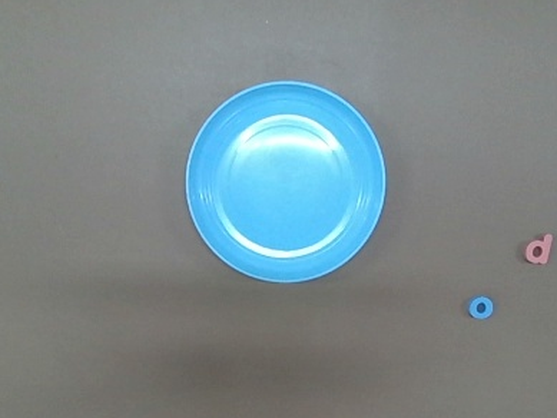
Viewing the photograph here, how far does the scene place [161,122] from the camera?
0.57 metres

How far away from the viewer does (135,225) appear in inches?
22.79

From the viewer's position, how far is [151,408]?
594 mm

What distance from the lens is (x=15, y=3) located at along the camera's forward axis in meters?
0.56

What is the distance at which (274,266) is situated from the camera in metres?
0.57

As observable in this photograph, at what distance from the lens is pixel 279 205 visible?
576mm

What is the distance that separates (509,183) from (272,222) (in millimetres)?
249

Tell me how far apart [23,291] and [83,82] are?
0.23m

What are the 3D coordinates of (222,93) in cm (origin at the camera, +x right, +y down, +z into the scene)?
(-5.6, -11.4, 57.1)

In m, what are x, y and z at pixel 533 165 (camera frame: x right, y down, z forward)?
(0.263, -0.044, 0.584)

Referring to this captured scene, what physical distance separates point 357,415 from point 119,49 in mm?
460

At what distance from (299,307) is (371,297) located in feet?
0.25

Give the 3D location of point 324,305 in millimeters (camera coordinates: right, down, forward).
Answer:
(49, 104, 590)

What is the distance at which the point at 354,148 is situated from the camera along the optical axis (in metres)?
0.57

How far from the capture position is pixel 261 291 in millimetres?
587

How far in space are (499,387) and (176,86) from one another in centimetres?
47.3

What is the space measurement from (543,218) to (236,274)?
32.8 centimetres

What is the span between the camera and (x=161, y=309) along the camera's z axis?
586 millimetres
